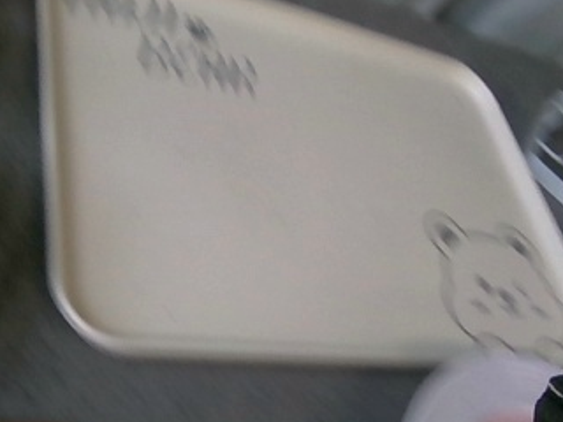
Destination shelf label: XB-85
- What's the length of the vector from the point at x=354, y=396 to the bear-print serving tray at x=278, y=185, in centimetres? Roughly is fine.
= 13
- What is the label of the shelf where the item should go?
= XB-85
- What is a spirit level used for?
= It is used to check whether a surface is perfectly horizontal or vertical.
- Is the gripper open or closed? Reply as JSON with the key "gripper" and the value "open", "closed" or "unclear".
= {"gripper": "unclear"}
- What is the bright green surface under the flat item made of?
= It's dark grey, not green; material unclear.
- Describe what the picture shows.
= A blurry view of a cream, round-cornered tray with a printed animal face and some lettering, lying on a dark grey surface, with a pale rounded object partly in view at the bottom right.
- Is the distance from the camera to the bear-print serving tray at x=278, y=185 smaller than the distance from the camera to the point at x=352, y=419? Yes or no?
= No.
